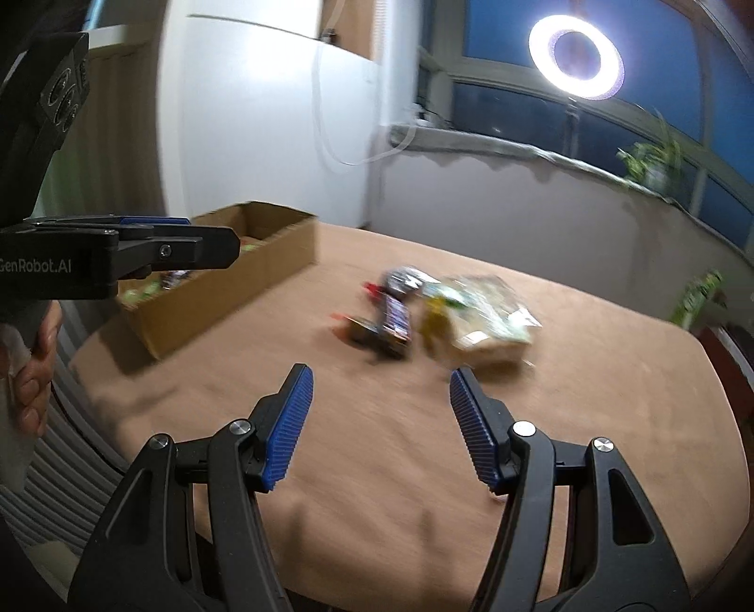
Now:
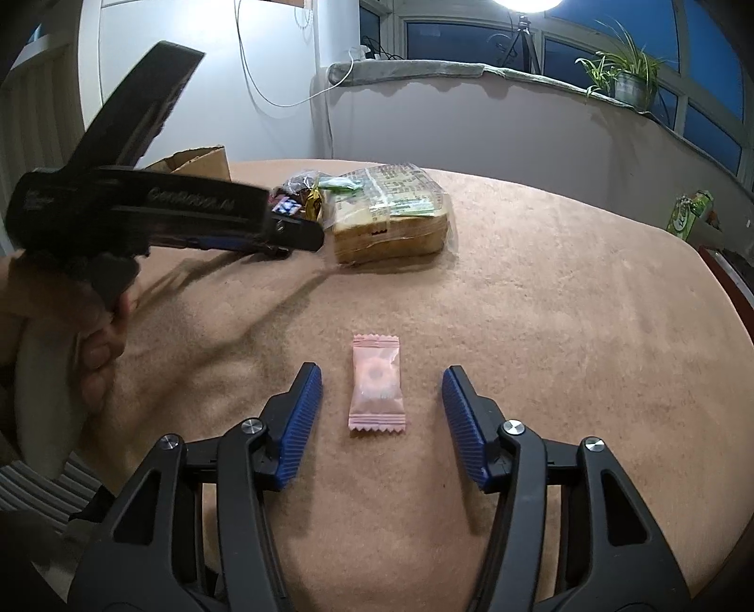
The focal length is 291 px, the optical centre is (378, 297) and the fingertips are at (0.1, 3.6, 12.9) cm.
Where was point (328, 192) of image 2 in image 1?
[445, 304]
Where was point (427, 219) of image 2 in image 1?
[525, 344]
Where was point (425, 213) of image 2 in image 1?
[524, 339]
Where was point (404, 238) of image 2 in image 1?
[506, 358]
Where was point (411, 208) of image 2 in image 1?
[514, 335]
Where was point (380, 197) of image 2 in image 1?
[490, 321]
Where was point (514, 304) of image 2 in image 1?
[571, 408]
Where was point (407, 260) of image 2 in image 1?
[500, 369]
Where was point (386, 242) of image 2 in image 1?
[492, 359]
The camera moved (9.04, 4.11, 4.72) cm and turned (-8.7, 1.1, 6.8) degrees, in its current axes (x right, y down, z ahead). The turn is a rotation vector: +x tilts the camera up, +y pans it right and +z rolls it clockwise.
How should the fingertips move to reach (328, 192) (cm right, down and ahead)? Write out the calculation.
Same point in image 1: (445, 304)
Lens distortion: small
With the camera's turn undone = (445, 304) rotated by (8.7, -1.1, -6.8) degrees = (438, 252)
Parallax in x = 438 − 328 = 110 px
Pixels from centre = 438 − 378 = 60 px
Depth = (focal length × move right − pixels from centre × move ahead) / parallax = (291 × 9.04 − 60 × 4.72) / 110 = (2630.64 − 283.2) / 110 = 2347.44 / 110 = 21.3 cm
Right of the camera ≈ -3.9 cm
Down from the camera ≈ -8.2 cm
From the fingertips = (right, down, depth) − fingertips = (-3.9, -8.2, 21.3) − (0.1, 3.6, 12.9) = (-4.0, -11.8, 8.4) cm
Between the fingers? no
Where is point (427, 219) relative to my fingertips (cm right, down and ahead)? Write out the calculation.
Same point in image 1: (525, 344)
Lens distortion: too large to triangulate
Estimated depth ≈ 18.6 cm
Right of the camera ≈ 3.2 cm
Down from the camera ≈ -5.2 cm
From the fingertips = (right, down, depth) − fingertips = (3.2, -5.2, 18.6) − (0.1, 3.6, 12.9) = (3.1, -8.8, 5.7) cm
Between the fingers? no
